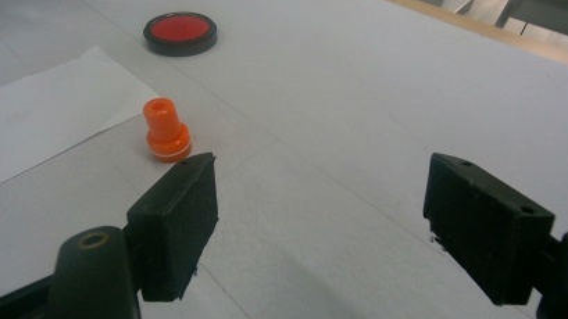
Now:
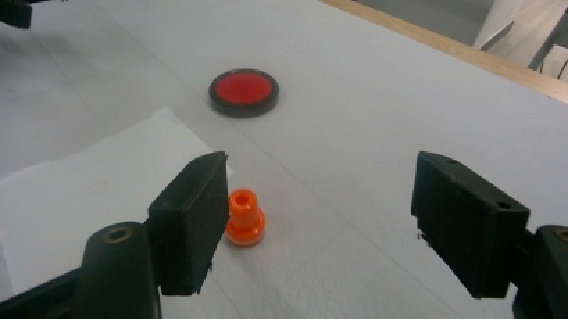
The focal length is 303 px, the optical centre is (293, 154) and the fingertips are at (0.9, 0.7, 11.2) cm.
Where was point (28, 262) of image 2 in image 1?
out of view
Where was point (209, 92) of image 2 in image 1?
[142, 32]
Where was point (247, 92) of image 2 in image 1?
[183, 31]
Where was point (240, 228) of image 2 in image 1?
[162, 139]
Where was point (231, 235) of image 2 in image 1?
[153, 148]
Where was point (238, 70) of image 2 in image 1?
[174, 13]
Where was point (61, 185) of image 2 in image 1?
out of view
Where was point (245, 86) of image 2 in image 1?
[181, 27]
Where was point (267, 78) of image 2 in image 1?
[204, 19]
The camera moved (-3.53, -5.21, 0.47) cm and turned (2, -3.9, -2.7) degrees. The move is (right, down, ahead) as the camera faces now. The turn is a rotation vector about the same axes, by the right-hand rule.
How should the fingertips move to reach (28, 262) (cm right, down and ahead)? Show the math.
In image 1: out of view, so can't triangulate
Estimated depth ≈ 18.2 cm
Right of the camera ≈ -16.1 cm
Down from the camera ≈ 6.6 cm
From the fingertips = (right, down, depth) − fingertips = (-16.1, 6.6, 18.2) − (0.9, 0.7, 11.2) = (-17.0, 5.9, 7.0) cm
Would the fingertips close on that exact spot? no
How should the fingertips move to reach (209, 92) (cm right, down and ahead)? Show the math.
In image 1: (142, 32)
Lens distortion: small
Corrected for the turn = (142, 32) rotated by (-2, 3.9, 2.7) degrees = (174, 41)
Disparity in y = 41 − 92 = -51 px
Pixels from centre = 41 − 154 = -113 px
Depth = (focal length × move down − pixels from centre × move ahead) / disparity = (303 × (-5.21) − (-113) × 0.47) / (-51) = (-1578.63 − (-53.11)) / (-51) = -1525.52 / (-51) = 29.9 cm
Right of the camera = (x − centre x) × depth / focal length = (209 − 293) × 29.9 / 303 = -8.3 cm
Down from the camera = (y − centre y) × depth / focal length = (92 − 154) × 29.9 / 303 = -6.1 cm
From the fingertips = (right, down, depth) − fingertips = (-8.3, -6.1, 29.9) − (0.9, 0.7, 11.2) = (-9.2, -6.8, 18.7) cm
Would the fingertips close on that exact spot? no
